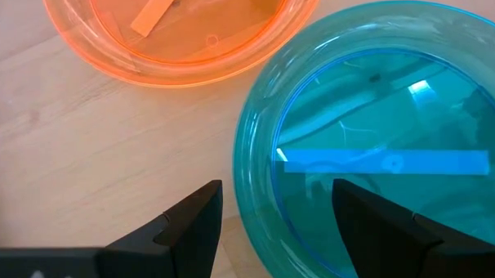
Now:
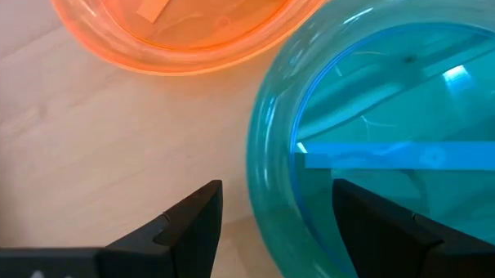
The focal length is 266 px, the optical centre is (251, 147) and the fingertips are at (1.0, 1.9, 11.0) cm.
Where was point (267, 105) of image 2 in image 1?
[251, 119]
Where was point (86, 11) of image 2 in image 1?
[81, 21]
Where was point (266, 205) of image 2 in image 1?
[251, 206]
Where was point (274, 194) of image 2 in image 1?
[258, 195]
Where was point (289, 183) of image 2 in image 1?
[271, 185]
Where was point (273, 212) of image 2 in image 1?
[257, 213]
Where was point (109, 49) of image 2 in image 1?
[103, 59]
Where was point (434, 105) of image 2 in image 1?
[400, 115]
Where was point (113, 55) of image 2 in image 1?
[107, 65]
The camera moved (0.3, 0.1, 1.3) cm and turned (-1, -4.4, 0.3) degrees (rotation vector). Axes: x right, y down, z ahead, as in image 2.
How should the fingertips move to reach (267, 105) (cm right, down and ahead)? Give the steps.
Match in image 1: (251, 119)
Lens distortion: small
Corrected for the turn = (251, 119) rotated by (1, 4.4, -0.3) degrees = (271, 114)
Disparity in y = 114 - 105 = 9 px, too small to triangulate
Depth: about 12.2 cm
Right of the camera = (x - centre x) * depth / focal length = (267 - 251) * 12.2 / 266 = 0.7 cm
Down from the camera = (y - centre y) * depth / focal length = (105 - 147) * 12.2 / 266 = -1.9 cm
From the fingertips = (right, down, depth) - fingertips = (0.7, -1.9, 12.2) - (1.0, 1.9, 11.0) = (-0.3, -3.8, 1.2) cm
Between the fingers? no
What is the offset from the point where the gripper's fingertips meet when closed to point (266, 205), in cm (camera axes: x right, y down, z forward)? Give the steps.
Match in image 1: (251, 206)
Lens distortion: small
Corrected for the turn = (251, 206) rotated by (1, 4.4, -0.3) degrees = (272, 201)
Disparity in x = 272 - 266 = 6 px, too small to triangulate
Depth: about 11.7 cm
Right of the camera = (x - centre x) * depth / focal length = (266 - 251) * 11.7 / 266 = 0.7 cm
Down from the camera = (y - centre y) * depth / focal length = (205 - 147) * 11.7 / 266 = 2.6 cm
From the fingertips = (right, down, depth) - fingertips = (0.7, 2.6, 11.7) - (1.0, 1.9, 11.0) = (-0.3, 0.7, 0.7) cm
Between the fingers? yes
